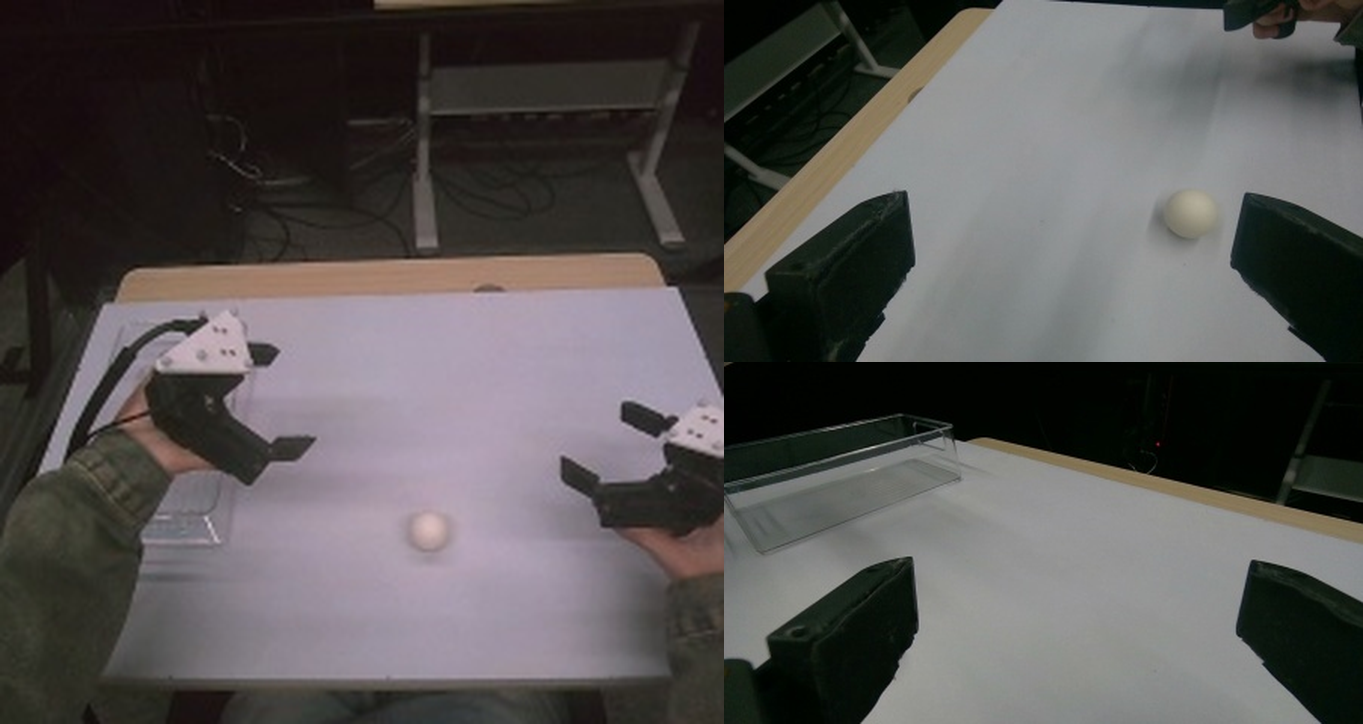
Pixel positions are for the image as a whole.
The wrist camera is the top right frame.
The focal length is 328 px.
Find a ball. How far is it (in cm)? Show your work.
Location: (1191, 213)
Endpoints: (1165, 228), (1212, 200)
Size in the image = √((1212 − 1165)² + (228 − 200)²) = 55 px
Actual size ≈ 4.2 cm
Distance = focal length × actual size ÷ size in the image = 328 × 4.2 ÷ 55 = 25.0 cm
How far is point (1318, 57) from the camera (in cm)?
37.8
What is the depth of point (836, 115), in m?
1.661
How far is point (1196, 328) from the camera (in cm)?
23.8
